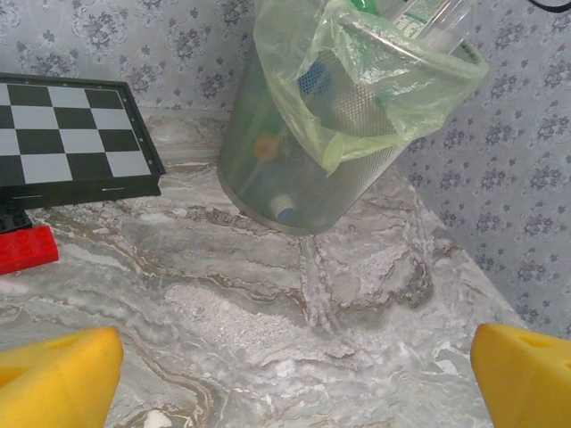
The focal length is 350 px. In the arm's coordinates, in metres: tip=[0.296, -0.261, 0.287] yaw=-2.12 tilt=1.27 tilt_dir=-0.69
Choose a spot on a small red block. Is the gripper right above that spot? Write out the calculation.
Small red block: pixel (27, 249)
Where the gripper would land: below the image
Offset right in the image ≈ -0.159 m
Offset up in the image ≈ 0.161 m
Image right, in the arm's axes = (cos(yaw), sin(yaw)) = (cos(-2.12), sin(-2.12)) = (-0.522, -0.853)
Image up, in the arm's axes = (-sin(yaw), cos(yaw)) = (0.853, -0.522)
Move = offset right * image right + offset up * image up = -0.159 * (-0.522, -0.853) + 0.161 * (0.853, -0.522) = (0.220, 0.052) m
New position = tip + move = (0.296, -0.261) + (0.220, 0.052) = (0.516, -0.209) m
Distance to move = sqrt(0.220^2 + 0.052^2) = 0.226 m
Lined up (within 0.02 m)? 0.226 >= 0.02, so no
